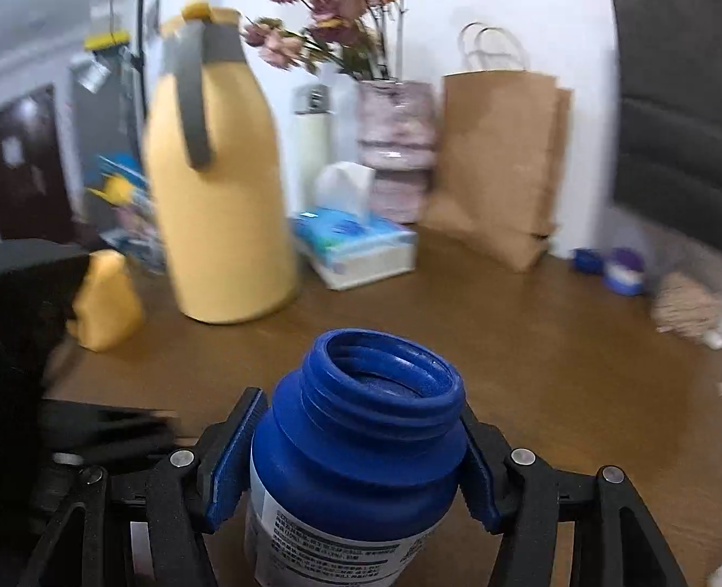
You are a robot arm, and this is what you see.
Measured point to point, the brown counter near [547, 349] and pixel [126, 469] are 32 cm apart.
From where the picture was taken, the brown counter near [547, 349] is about 27 cm away.
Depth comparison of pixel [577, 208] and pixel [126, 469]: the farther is pixel [577, 208].
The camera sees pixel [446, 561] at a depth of 13 cm.
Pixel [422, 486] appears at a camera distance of 7 cm.
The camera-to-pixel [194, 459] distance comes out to 7 cm.
